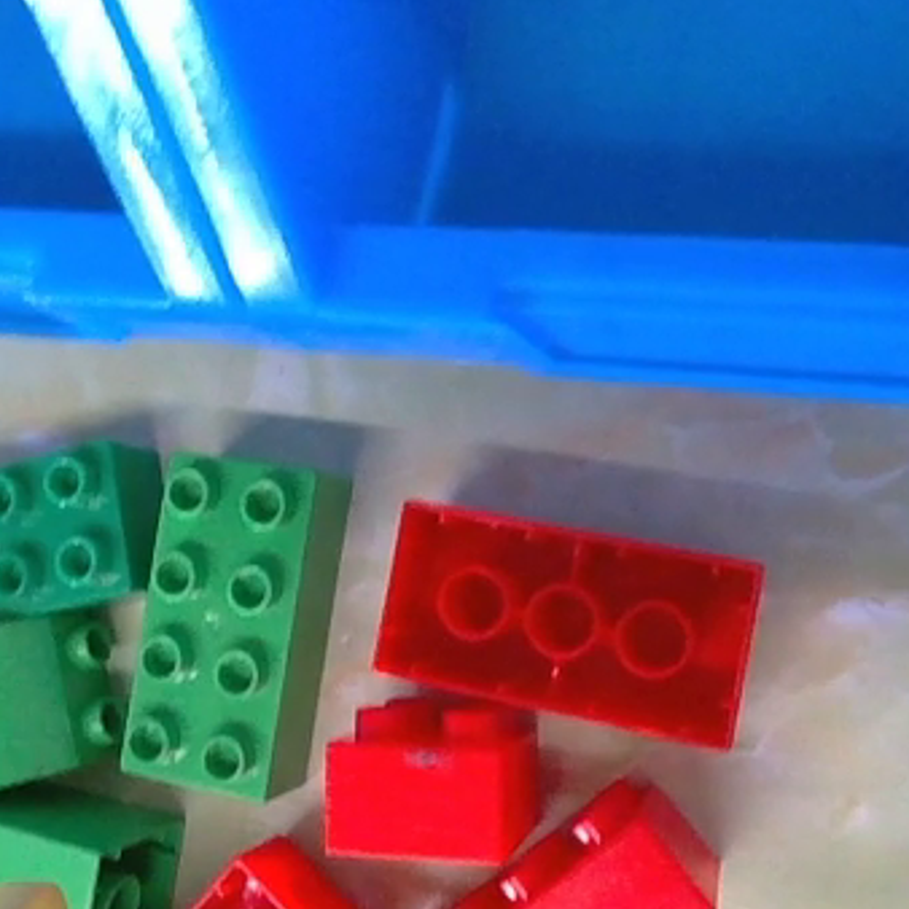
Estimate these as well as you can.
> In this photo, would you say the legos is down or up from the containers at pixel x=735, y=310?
Down.
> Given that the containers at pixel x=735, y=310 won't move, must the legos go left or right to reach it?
Right.
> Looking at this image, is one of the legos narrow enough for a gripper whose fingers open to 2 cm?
No.
